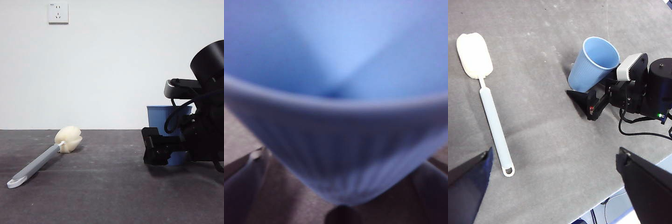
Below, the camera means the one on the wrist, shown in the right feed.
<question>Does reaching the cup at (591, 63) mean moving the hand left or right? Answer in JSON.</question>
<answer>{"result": "right"}</answer>
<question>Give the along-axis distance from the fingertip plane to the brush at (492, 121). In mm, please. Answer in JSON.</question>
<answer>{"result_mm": 225}</answer>
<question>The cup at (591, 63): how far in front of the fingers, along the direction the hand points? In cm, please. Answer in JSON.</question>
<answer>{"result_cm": 28}</answer>
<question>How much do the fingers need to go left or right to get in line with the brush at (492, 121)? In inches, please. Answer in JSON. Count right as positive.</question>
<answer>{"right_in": -4}</answer>
